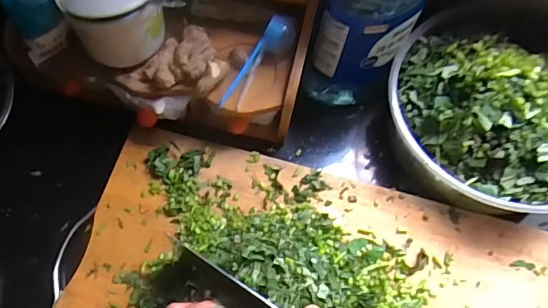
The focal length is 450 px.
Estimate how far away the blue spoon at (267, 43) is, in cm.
45.6
